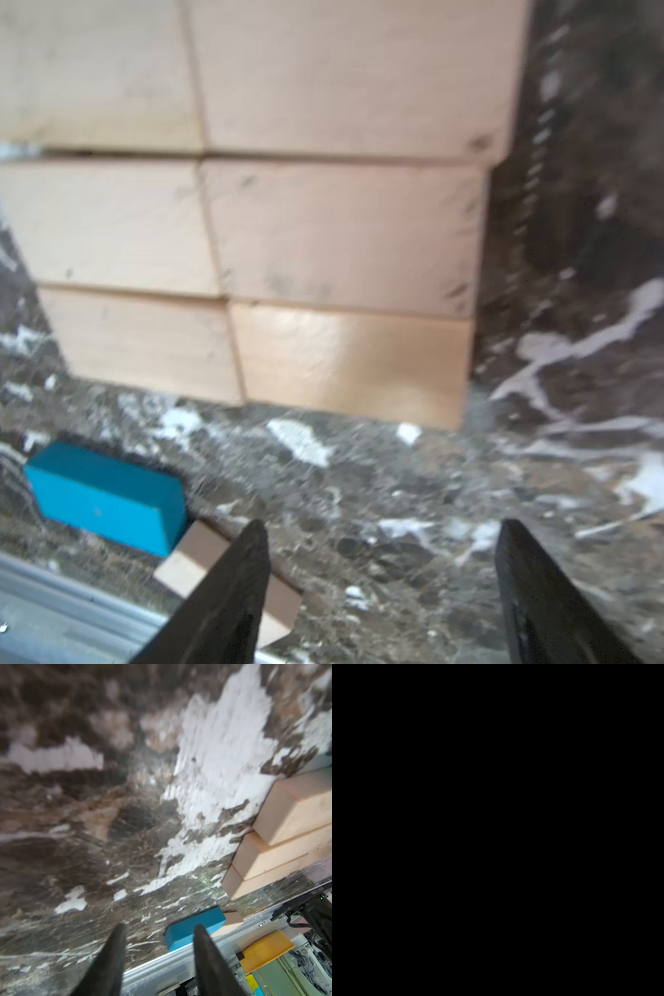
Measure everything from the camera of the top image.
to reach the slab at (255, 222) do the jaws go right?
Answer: No.
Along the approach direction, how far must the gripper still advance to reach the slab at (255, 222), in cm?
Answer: 2.3 cm.
